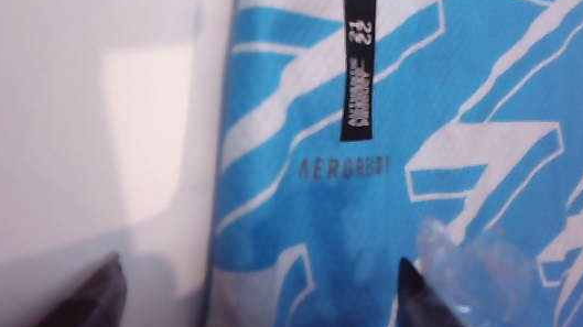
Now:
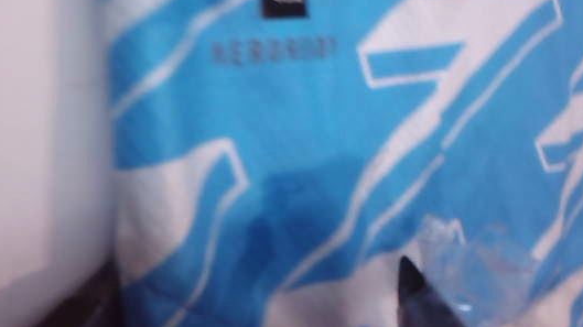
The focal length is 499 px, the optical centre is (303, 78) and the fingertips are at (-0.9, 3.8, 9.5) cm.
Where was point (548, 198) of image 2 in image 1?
[544, 312]
